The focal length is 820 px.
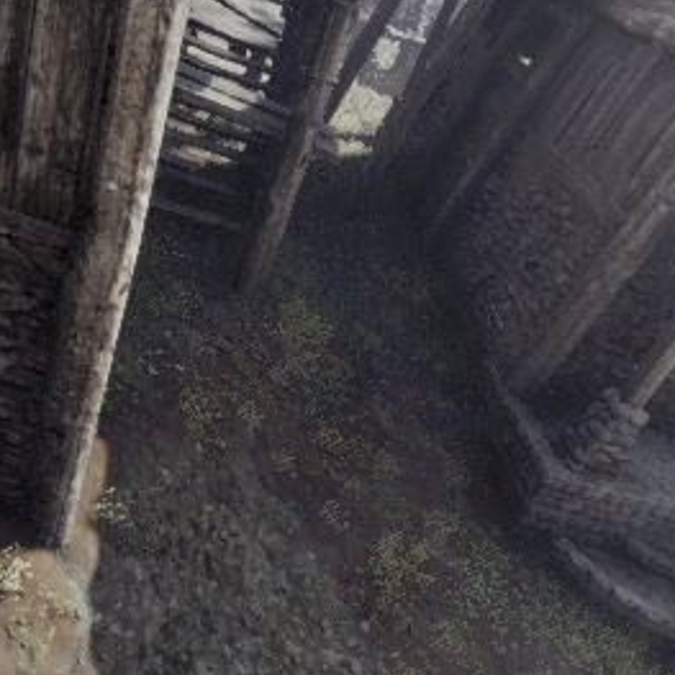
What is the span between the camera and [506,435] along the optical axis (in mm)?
13674

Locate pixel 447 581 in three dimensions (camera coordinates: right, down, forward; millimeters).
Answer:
(1469, 3429, 11534)

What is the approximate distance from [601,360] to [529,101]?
214 inches

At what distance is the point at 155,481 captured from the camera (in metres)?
9.05

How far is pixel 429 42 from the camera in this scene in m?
22.8

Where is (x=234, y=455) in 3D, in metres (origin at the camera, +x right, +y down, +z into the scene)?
(-1.36, 1.54, 10.37)

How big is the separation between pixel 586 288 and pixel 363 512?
5.00 meters

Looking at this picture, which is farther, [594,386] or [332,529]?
[594,386]

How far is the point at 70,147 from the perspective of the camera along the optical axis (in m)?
5.92

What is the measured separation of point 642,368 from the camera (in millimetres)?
12471

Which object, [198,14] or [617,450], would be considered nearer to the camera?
[617,450]

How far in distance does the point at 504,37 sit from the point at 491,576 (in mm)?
11608

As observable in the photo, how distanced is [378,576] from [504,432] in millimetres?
3846

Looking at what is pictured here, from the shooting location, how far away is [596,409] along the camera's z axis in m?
12.9

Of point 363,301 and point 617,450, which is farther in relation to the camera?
point 363,301

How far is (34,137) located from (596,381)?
11274 mm

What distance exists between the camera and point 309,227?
53.8 feet

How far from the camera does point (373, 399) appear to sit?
13.7m

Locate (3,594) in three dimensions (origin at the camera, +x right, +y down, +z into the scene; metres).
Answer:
(-3.00, 2.31, 6.86)

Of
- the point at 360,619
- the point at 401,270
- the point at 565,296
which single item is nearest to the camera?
the point at 360,619

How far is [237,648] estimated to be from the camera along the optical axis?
9.11m

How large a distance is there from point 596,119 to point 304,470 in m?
8.10

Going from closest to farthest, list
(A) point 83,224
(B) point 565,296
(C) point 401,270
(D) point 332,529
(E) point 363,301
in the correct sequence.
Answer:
(A) point 83,224, (D) point 332,529, (B) point 565,296, (E) point 363,301, (C) point 401,270
